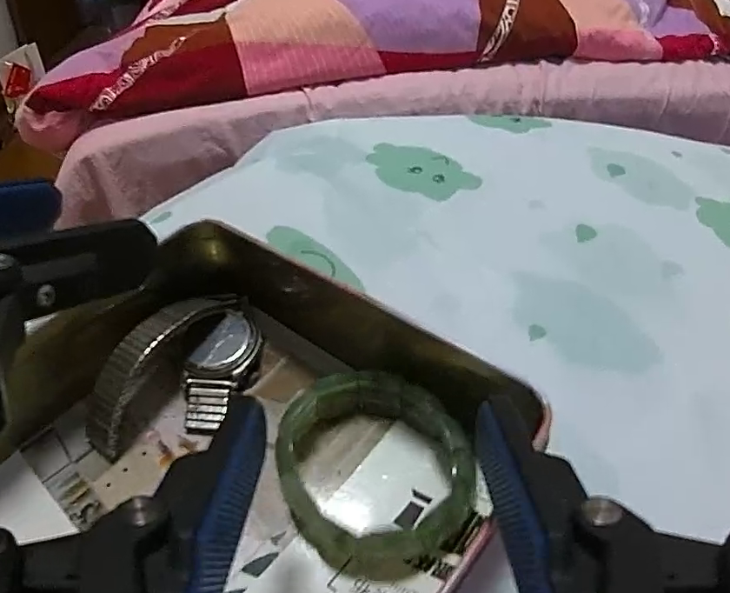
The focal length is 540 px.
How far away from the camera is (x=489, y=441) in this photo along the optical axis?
11.2cm

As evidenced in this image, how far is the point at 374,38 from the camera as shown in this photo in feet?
2.434

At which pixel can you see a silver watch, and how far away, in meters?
(201, 356), 0.197 meters

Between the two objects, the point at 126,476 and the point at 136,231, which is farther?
the point at 126,476

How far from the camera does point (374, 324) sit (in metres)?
0.172

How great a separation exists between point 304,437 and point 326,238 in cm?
10.9

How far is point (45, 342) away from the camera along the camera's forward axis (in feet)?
0.523

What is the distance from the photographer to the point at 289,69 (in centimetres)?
73.4

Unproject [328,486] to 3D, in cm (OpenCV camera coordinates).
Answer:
(-1.2, 6.2, 16.8)

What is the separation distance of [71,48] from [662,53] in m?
3.604

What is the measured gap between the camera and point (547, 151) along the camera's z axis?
11.80 inches

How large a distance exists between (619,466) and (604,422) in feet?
0.062

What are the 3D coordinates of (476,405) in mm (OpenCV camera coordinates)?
(34, 33, 157)

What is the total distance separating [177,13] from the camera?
94.3 cm

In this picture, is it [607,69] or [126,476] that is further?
[607,69]

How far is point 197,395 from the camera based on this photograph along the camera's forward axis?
189 millimetres

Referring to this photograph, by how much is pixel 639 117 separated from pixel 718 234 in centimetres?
68.0

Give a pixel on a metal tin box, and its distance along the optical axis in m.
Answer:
(383, 324), 0.168 m

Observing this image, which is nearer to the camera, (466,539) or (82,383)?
(466,539)

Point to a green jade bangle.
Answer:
(379, 469)
